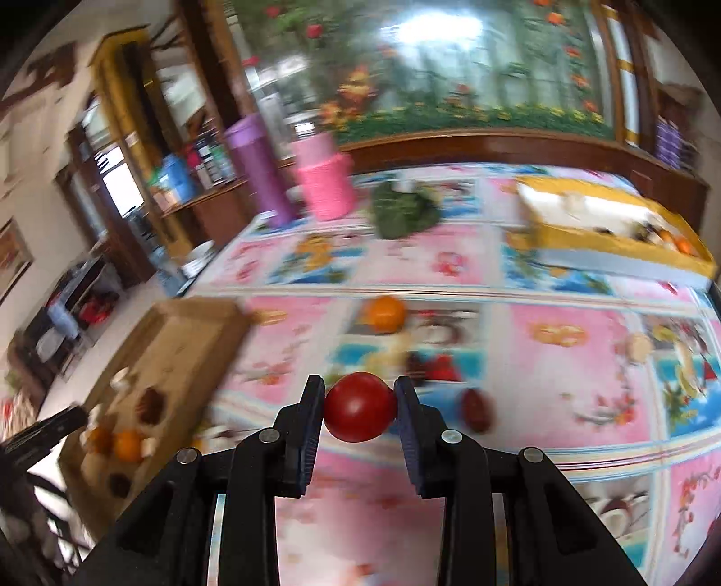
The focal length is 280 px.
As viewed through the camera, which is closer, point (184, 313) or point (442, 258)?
point (442, 258)

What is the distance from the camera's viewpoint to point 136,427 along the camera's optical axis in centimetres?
21.4

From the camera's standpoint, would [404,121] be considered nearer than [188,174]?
Yes

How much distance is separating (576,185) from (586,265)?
0.610 ft

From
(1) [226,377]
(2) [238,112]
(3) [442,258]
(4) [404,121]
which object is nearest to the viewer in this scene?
(1) [226,377]

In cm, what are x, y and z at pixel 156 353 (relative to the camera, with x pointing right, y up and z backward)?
(-27.3, -5.8, -30.4)

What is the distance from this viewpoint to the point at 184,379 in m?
0.25

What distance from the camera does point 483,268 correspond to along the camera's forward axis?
0.855 feet

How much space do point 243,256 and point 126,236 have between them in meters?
3.65

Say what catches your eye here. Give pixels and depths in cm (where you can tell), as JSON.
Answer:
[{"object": "red tomato", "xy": [361, 406], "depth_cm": 10.4}, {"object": "round cracker", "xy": [640, 347]}]

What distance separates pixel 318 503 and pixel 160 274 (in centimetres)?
232.7

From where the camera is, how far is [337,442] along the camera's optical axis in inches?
6.87

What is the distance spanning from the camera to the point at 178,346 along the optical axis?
0.30 m

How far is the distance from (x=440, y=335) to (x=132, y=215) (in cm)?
465.9

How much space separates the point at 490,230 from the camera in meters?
0.31

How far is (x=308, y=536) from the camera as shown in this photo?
127 mm

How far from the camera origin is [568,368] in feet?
0.52

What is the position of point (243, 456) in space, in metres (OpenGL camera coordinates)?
(-0.032, -0.042, -0.067)
